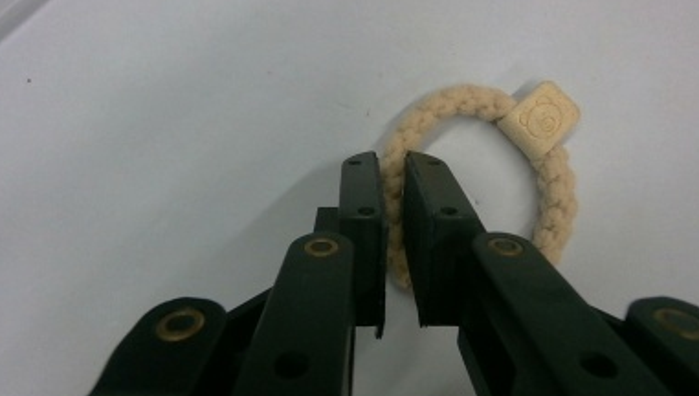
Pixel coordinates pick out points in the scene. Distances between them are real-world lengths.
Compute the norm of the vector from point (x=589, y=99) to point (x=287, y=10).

~3.5 in.

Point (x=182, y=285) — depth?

~4.5 in.

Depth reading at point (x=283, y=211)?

~4.4 in.

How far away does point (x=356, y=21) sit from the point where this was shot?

~4.5 in.

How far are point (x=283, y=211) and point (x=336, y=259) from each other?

~1.9 in.

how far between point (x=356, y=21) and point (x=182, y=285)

~3.5 in.

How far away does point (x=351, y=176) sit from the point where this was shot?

~3.6 in.

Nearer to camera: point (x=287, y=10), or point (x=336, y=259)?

Point (x=336, y=259).

